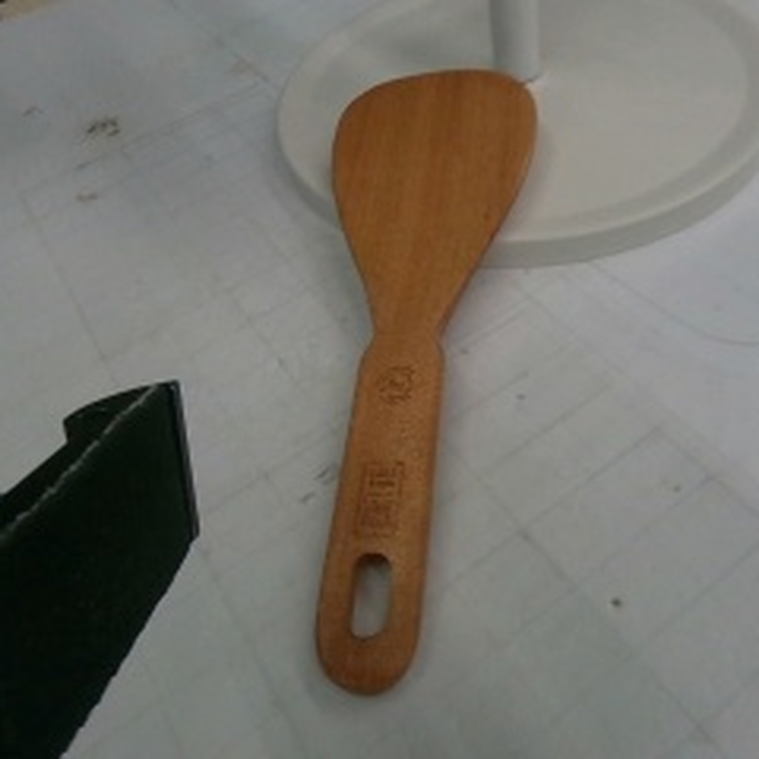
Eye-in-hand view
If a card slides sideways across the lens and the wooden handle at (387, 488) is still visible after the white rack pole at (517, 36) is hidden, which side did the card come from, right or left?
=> right
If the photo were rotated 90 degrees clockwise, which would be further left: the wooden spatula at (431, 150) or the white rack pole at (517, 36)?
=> the wooden spatula
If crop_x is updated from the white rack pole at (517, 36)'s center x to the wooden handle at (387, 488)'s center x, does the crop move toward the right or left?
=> left
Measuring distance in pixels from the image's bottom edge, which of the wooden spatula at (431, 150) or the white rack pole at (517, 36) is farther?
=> the white rack pole
